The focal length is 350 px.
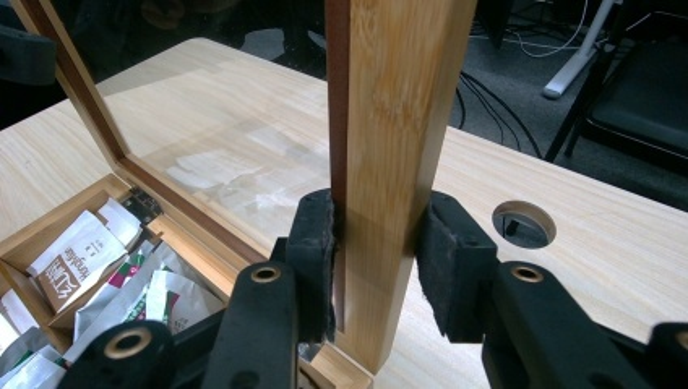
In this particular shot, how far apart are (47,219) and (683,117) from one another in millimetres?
979

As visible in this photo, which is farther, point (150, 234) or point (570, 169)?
point (570, 169)

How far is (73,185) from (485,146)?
1.378 feet

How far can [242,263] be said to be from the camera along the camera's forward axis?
18.9 cm

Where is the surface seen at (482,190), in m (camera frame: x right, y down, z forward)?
(0.127, -0.003, 0.320)

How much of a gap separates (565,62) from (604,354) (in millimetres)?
1939

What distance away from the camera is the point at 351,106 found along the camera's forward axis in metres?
0.076

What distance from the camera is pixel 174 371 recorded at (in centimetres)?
6.1

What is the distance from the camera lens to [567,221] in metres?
0.293

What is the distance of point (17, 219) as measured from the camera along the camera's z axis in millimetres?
329

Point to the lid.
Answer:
(398, 122)

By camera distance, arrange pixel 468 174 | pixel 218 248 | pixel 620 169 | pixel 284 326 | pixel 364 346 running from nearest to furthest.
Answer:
pixel 284 326, pixel 364 346, pixel 218 248, pixel 468 174, pixel 620 169

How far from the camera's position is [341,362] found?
0.524 ft

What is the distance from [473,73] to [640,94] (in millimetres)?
910

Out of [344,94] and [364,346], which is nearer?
[344,94]

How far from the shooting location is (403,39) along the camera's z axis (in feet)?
0.206

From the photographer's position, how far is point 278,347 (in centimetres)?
5.3

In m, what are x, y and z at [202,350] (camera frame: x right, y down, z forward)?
(-0.027, 0.030, 0.066)
